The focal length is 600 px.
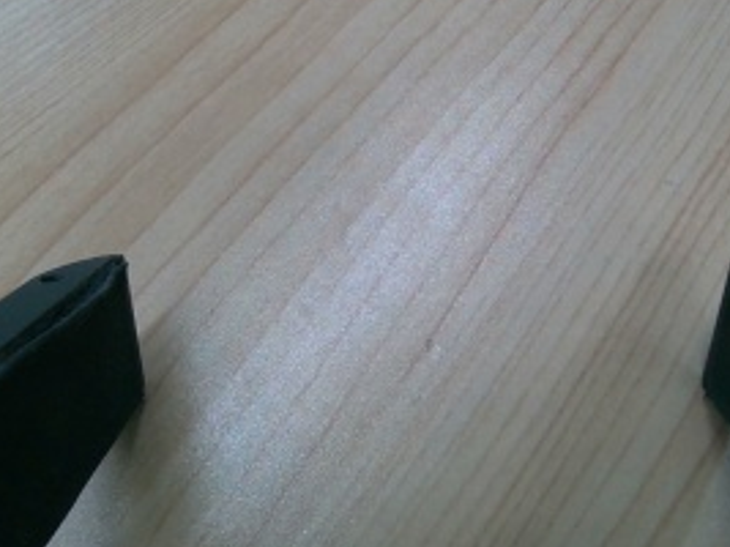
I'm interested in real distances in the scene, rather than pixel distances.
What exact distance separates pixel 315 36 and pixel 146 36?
0.120 ft

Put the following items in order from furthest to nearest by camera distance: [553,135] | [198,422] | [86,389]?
[553,135] → [198,422] → [86,389]

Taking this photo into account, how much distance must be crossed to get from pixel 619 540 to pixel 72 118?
0.13 m

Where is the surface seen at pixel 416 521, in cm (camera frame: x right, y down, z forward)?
(0.8, 3.9, 9.1)

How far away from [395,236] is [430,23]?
0.05 meters

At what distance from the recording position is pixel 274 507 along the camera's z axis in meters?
0.09

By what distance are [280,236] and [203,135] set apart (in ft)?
0.09

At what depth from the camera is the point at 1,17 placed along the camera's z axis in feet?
0.44

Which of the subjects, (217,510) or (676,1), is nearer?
(217,510)

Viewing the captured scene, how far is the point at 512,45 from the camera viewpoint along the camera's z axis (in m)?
0.13

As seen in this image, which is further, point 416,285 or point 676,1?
point 676,1

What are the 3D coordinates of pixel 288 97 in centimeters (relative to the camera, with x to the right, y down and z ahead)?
(-1.6, -3.6, 12.3)

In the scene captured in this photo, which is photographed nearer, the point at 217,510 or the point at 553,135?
the point at 217,510

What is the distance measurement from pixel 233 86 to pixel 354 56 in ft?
0.09

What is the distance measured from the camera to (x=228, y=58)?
0.13 meters

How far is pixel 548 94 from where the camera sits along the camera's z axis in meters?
0.12

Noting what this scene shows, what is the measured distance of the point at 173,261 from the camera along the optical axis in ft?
0.36

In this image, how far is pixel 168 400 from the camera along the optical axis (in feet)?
0.33

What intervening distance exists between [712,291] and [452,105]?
0.06m

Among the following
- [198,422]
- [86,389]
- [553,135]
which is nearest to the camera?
[86,389]

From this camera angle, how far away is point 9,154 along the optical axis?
0.390 ft

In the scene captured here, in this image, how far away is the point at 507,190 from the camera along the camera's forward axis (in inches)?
4.48

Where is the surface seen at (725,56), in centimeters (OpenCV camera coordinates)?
(7.8, -4.7, 12.6)
